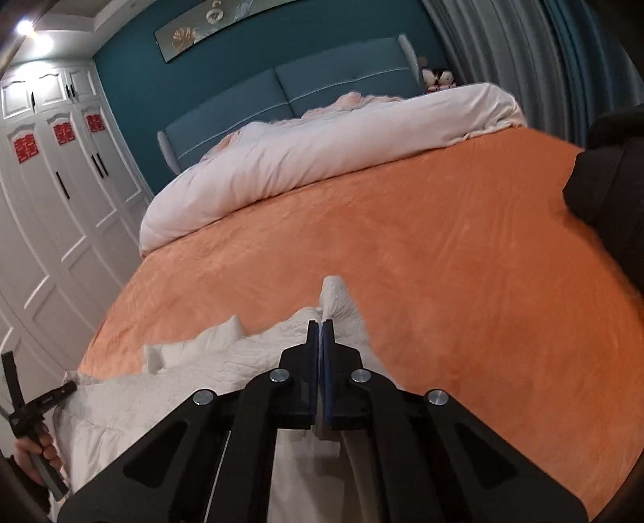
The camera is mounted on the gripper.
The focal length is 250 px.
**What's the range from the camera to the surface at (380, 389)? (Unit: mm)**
71mm

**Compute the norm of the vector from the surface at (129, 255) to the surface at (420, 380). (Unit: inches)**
74.8in

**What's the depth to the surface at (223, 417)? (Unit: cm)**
6.4cm

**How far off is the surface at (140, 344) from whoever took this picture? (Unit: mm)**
410mm

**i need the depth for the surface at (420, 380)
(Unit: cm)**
19.4cm

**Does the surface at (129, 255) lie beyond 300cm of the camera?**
nope

